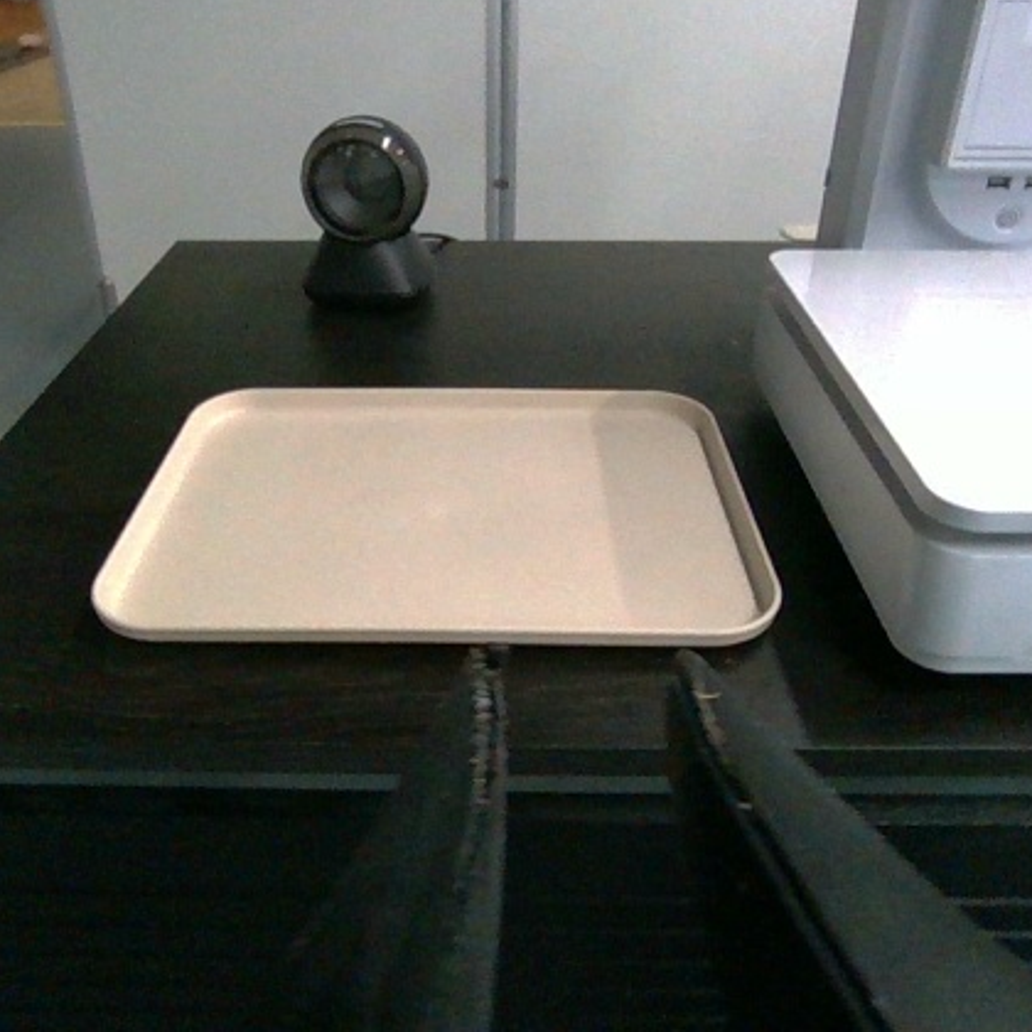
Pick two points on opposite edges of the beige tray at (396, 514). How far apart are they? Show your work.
Actual span ≈ 29.9 cm
Edge pixels: (134, 512), (751, 519)
Span in the image = √((751 - 134)² + (519 - 512)²) = 617 px
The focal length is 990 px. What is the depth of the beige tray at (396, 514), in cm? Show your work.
Depth = focal length × actual span / span in the image = 990 × 29.9 / 617 = 48.0 cm
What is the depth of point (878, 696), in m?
0.390
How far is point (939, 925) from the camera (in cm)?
6.4
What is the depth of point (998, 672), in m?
0.374
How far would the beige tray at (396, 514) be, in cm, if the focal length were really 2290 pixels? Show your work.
Depth = focal length × actual span / span in the image = 2290 × 29.9 / 617 = 111.0 cm
